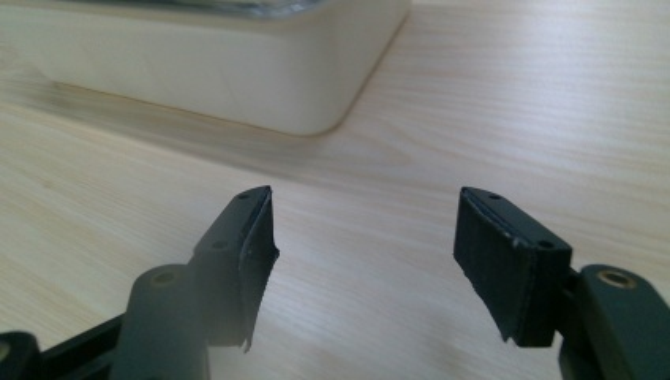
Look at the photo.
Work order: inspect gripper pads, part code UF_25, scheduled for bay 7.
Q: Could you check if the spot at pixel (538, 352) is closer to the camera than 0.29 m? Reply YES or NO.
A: YES
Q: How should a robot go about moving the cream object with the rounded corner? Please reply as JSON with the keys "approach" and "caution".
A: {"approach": "push gently against its side wall", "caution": "only part of it is in view, so look at the whole object before trying to grip it"}
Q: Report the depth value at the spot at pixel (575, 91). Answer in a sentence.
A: From the lens, the spot at pixel (575, 91) is about 0.206 m away.
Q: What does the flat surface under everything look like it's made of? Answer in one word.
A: Wood
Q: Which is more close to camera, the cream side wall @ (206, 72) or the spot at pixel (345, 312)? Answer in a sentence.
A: Of the two, the cream side wall @ (206, 72) and the spot at pixel (345, 312), the one nearest the camera is the spot at pixel (345, 312).
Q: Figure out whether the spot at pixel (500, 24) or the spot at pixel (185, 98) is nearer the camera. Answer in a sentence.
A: Looking at the spot at pixel (185, 98) and the spot at pixel (500, 24), what sits nearer the lens is the spot at pixel (185, 98).
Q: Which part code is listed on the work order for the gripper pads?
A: The part code listed for the gripper pads is UF_25.
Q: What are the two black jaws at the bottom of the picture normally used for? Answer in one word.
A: Gripping
